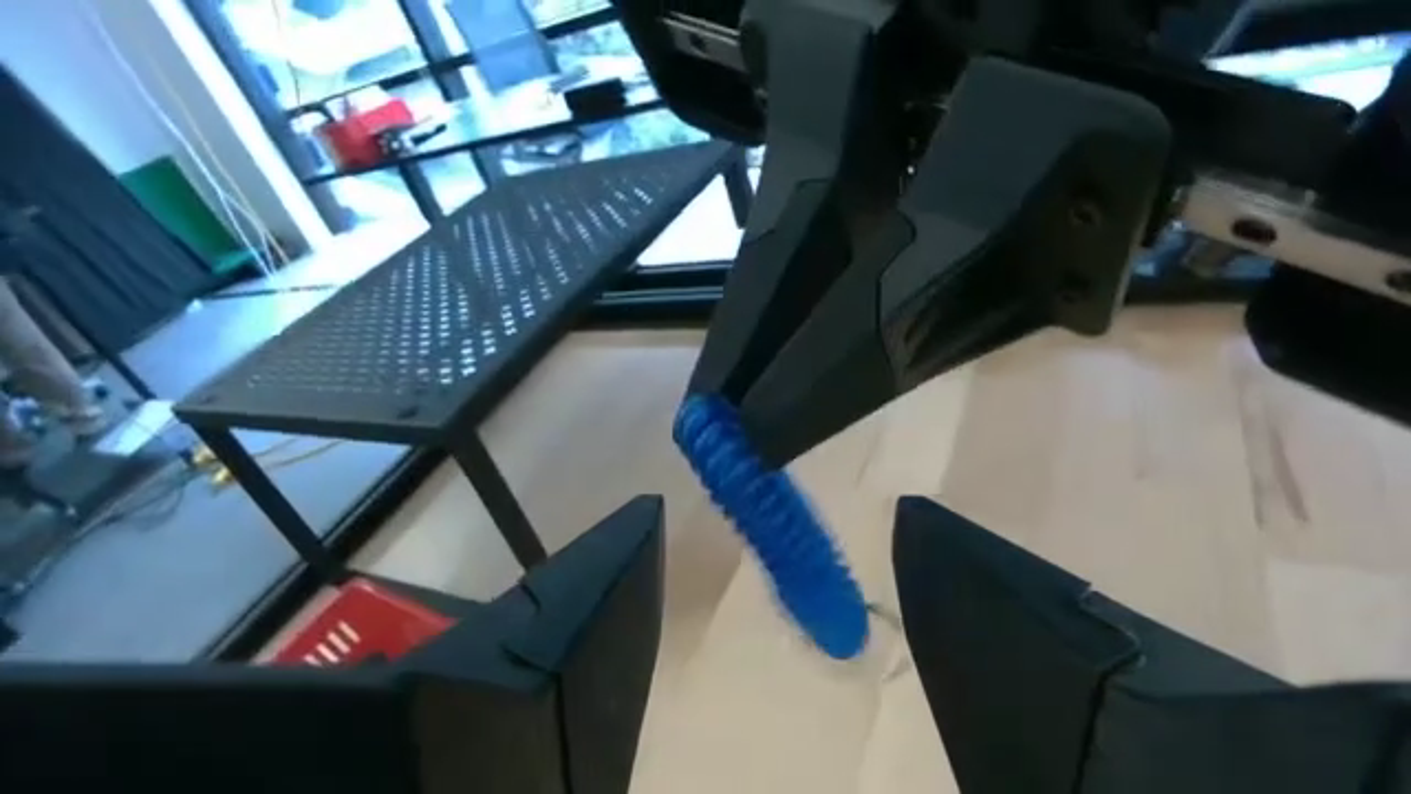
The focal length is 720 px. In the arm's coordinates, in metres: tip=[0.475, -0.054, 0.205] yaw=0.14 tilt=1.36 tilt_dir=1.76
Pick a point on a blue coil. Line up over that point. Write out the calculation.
Blue coil: at (752, 488)
Where the gripper would land: (788, 565)
Offset right in the picture ≈ -0.003 m
Offset up in the picture ≈ 0.007 m
Picture right, in the arm's axes = (cos(yaw), sin(yaw)) = (cos(0.14), sin(0.14)) = (0.990, 0.140)
Picture up, in the arm's axes = (-sin(yaw), cos(yaw)) = (-0.140, 0.990)
Move = offset right × picture right + offset up × picture up = -0.003 × (0.990, 0.140) + 0.007 × (-0.140, 0.990) = (-0.004, 0.007) m
Goal = tip + move = (0.475, -0.054) + (-0.004, 0.007) = (0.471, -0.047) m
Length of the move = √((-0.004)² + 0.007²) = 0.008 m
Lined up to begin with (within 0.02 m)? 0.008 < 0.02, so yes
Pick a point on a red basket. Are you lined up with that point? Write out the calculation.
Red basket: at (375, 625)
Where the gripper would land: (788, 565)
Offset right in the picture ≈ -0.243 m
Offset up in the picture ≈ 0.176 m (as if seen from straight overhead; perspective puts the point's pixel below the landing spot)
Picture right, in the arm's axes = (cos(yaw), sin(yaw)) = (cos(0.14), sin(0.14)) = (0.990, 0.140)
Picture up, in the arm's axes = (-sin(yaw), cos(yaw)) = (-0.140, 0.990)
Move = offset right × picture right + offset up × picture up = -0.243 × (0.990, 0.140) + 0.176 × (-0.140, 0.990) = (-0.265, 0.140) m
Goal = tip + move = (0.475, -0.054) + (-0.265, 0.140) = (0.210, 0.086) m
Length of the move = √((-0.265)² + 0.140²) = 0.300 m
Lined up (within 0.02 m)? 0.300 ≥ 0.02, so no
